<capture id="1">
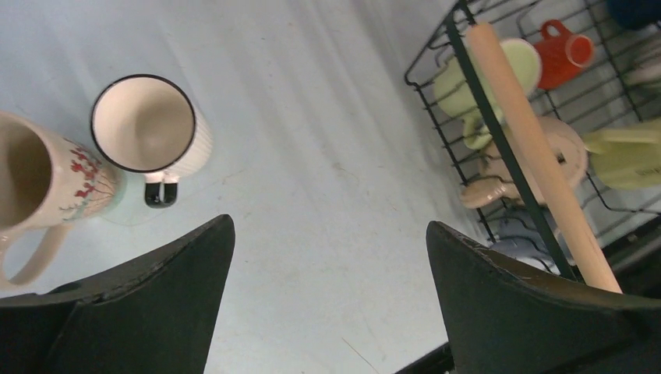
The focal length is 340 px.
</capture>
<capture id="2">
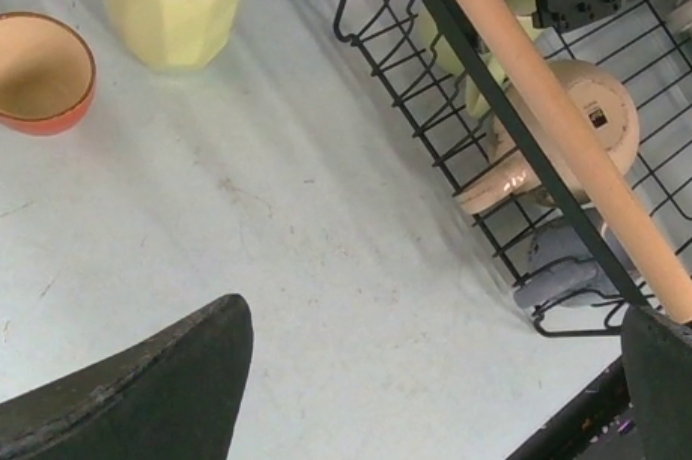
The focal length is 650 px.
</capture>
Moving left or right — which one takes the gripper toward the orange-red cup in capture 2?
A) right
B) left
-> B
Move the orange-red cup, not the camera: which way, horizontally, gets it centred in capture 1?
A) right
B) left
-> B
